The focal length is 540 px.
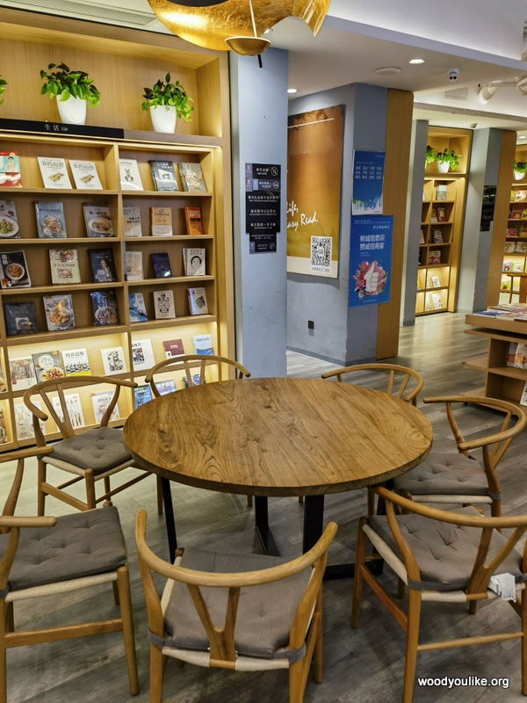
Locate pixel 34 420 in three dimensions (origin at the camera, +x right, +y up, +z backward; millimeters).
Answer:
(-1094, -330, -2568)

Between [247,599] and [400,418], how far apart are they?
998 millimetres

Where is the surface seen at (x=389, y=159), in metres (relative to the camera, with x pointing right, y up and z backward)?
(1.30, 1.98, -5.53)

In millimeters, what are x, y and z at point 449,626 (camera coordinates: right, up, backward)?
(742, -1096, -2146)

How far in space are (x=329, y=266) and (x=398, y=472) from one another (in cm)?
411

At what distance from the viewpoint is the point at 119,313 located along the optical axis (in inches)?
158

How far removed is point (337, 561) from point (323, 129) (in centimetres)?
435

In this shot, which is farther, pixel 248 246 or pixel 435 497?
pixel 248 246

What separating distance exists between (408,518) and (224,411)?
0.86m

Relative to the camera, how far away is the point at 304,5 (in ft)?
5.63

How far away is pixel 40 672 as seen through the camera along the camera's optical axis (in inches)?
76.1

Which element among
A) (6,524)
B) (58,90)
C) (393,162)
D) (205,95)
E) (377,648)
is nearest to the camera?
(6,524)

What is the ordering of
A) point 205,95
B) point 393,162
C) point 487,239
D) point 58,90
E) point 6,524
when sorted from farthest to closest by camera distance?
point 487,239
point 393,162
point 205,95
point 58,90
point 6,524

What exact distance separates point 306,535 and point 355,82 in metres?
4.51

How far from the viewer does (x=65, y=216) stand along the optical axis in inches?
148

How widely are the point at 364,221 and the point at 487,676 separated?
4324 mm

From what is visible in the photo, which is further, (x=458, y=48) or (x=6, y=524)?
(x=458, y=48)

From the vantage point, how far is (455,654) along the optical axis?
2010mm

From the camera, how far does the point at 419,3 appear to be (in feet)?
13.4

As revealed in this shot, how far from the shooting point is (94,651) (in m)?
2.04

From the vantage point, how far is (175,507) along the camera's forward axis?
10.1 feet

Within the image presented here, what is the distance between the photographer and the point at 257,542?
268 cm
